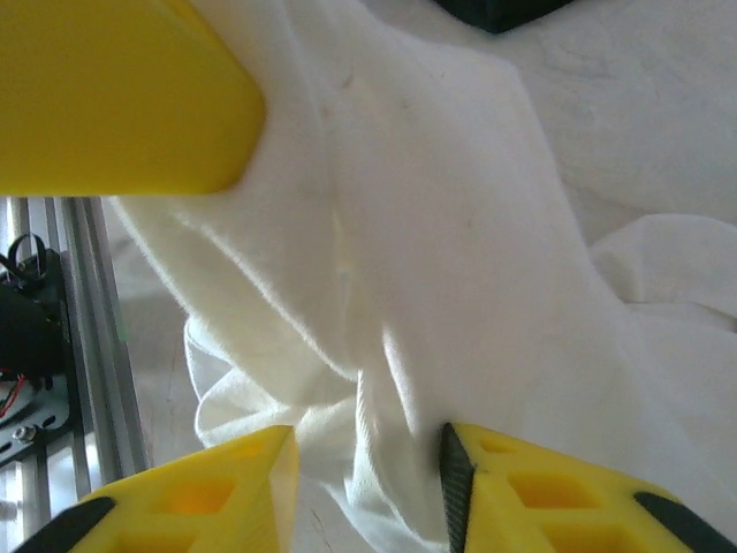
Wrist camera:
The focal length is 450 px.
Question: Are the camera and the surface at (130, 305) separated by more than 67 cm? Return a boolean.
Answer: False

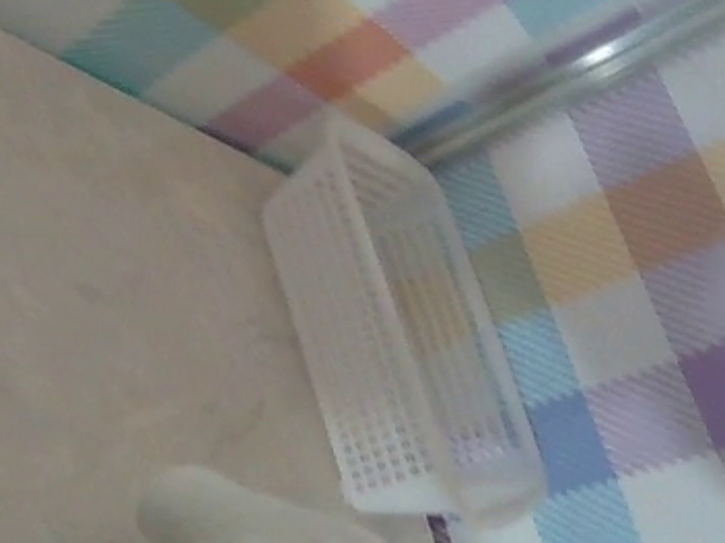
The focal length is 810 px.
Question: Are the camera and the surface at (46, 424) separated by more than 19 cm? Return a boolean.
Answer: True

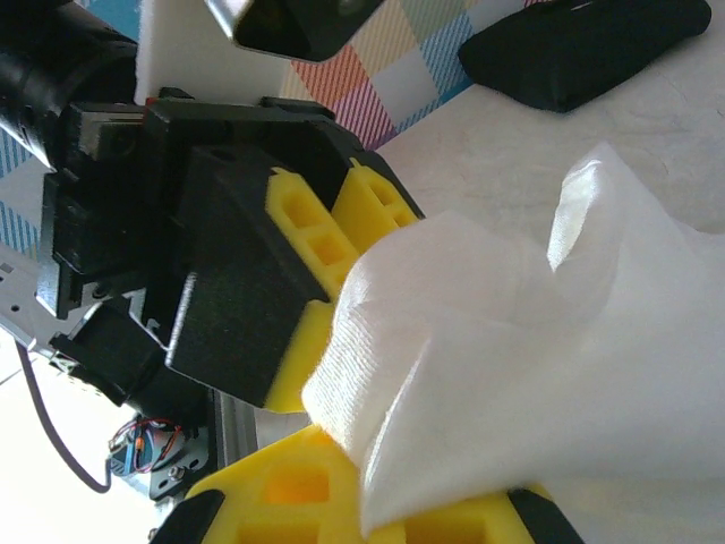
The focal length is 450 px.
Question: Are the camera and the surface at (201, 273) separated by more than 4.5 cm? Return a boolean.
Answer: True

